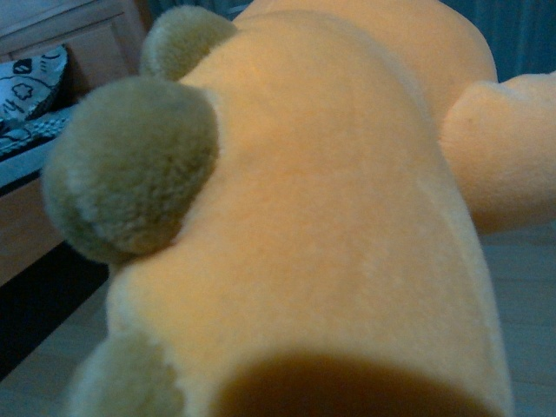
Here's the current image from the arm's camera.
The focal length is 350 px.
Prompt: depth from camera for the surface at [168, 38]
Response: 7.4 cm

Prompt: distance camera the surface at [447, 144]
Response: 10.1 cm

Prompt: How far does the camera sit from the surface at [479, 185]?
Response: 9.9 cm

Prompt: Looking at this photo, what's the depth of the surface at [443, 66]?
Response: 10.5 cm

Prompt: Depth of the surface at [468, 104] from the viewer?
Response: 10.1 cm

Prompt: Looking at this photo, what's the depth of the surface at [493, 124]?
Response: 9.7 cm

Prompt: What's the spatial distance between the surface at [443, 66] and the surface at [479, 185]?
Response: 3.8 cm

